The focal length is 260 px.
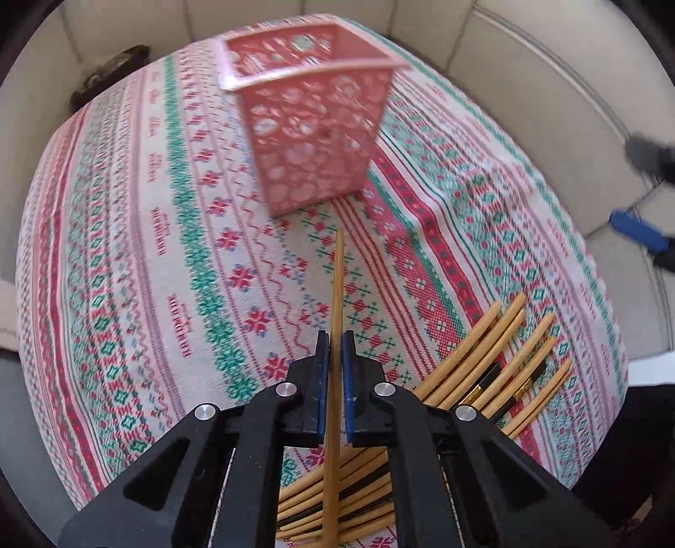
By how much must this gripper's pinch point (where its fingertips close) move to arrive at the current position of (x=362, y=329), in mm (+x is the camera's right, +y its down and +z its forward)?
(15, -3, 23)

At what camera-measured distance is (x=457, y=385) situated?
0.145 metres

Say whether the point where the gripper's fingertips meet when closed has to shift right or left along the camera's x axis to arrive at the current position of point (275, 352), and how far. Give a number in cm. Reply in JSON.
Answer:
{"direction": "left", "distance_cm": 3.6}

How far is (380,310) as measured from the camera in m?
0.157

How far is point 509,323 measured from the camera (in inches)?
6.16

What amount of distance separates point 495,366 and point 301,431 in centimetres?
15.0

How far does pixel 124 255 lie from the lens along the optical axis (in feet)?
0.511

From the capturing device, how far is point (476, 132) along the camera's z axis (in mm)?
213

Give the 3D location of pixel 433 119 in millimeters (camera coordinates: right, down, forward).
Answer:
(96, -158, 214)

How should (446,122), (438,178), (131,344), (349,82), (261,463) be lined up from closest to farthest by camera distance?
(261,463) < (349,82) < (131,344) < (438,178) < (446,122)

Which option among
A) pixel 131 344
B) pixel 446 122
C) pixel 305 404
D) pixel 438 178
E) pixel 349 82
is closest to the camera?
pixel 305 404

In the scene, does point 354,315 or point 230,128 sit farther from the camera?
point 230,128

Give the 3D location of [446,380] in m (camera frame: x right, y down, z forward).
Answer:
(0.070, 0.067, 0.147)

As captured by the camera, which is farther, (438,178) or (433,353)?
(438,178)

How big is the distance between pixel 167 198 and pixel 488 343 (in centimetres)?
26.5

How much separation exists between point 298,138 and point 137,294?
0.154 meters

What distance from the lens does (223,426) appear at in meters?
0.061

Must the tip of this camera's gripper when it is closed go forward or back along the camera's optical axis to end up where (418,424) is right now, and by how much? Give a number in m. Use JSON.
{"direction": "back", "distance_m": 0.073}

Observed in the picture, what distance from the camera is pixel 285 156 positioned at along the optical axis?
13.9cm

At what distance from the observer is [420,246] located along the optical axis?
0.171 m

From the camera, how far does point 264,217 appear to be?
0.172 m

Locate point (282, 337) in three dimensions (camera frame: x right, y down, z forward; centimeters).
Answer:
(-3.2, 3.6, 14.9)

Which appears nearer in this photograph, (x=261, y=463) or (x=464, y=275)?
(x=261, y=463)

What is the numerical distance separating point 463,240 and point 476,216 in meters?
0.027

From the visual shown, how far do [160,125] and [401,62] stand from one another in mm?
249

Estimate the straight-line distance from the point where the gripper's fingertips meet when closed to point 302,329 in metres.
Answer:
0.029

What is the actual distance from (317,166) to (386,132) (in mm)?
92
